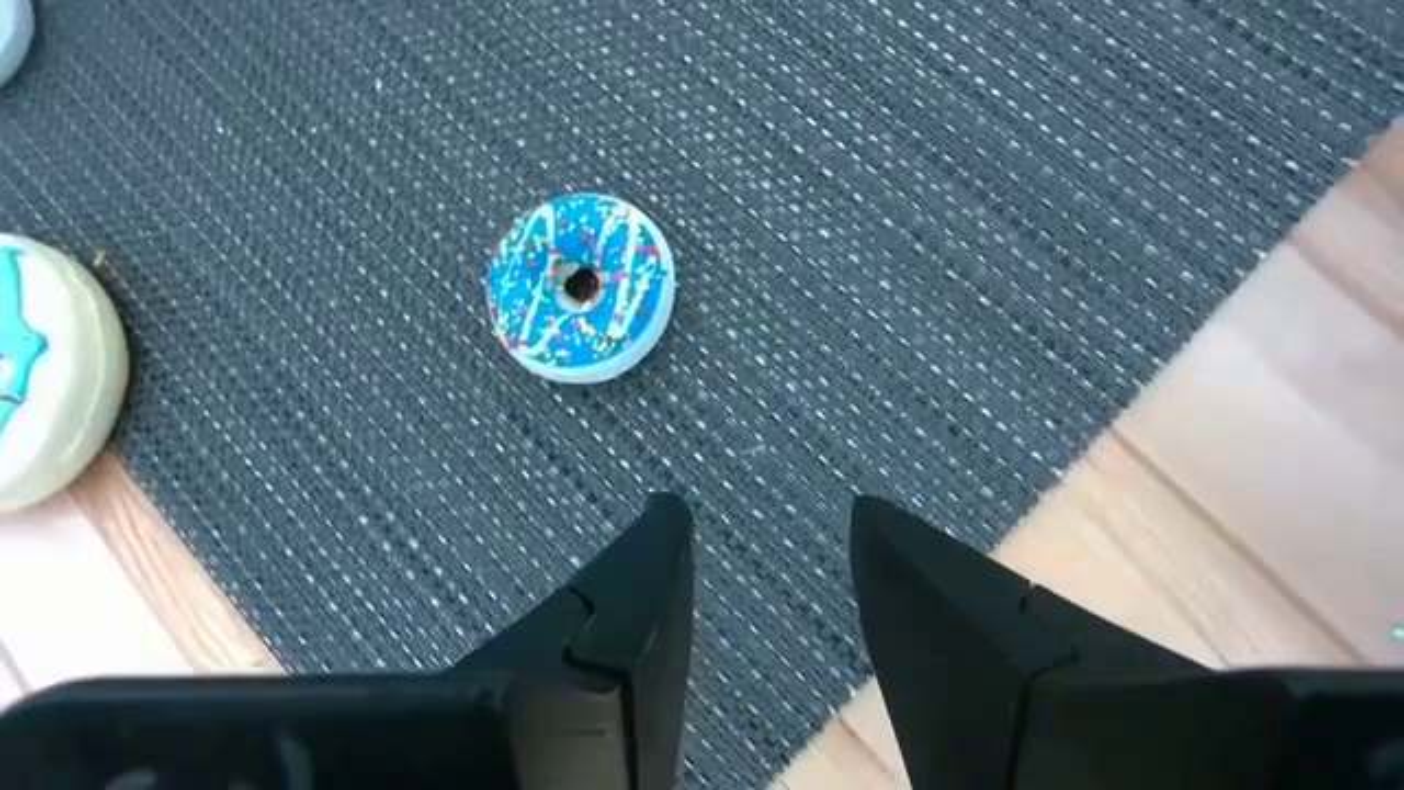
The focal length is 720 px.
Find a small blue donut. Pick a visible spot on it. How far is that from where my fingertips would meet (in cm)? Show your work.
Where the fingertips would meet: pixel (780, 522), depth ~ 10.9 cm
Small blue donut: pixel (582, 284), depth ~ 17.8 cm
Ahead = object depth - fingertip depth = 17.8 - 10.9 = 6.9 cm
Right of the fingertips ~ -4.3 cm
Down from the fingertips ~ -4.7 cm
Distance = sqrt(ahead**2 + right**2 + down**2) = sqrt(6.9**2 + (-4.3)**2 + (-4.7)**2) = 9.4 cm
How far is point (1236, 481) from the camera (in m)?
0.162
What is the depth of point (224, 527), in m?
0.202
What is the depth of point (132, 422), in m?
0.212
